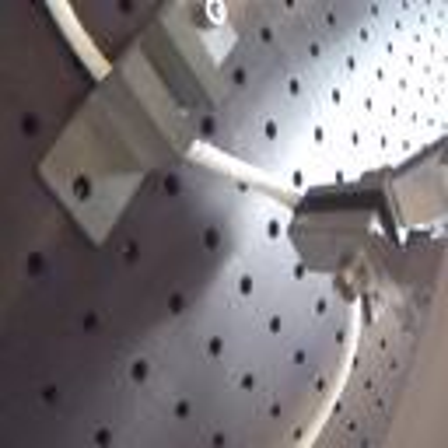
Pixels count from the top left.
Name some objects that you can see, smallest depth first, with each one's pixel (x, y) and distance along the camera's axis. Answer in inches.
- white rope: [92, 57], 4.4 in
- metal bracket: [131, 124], 4.4 in

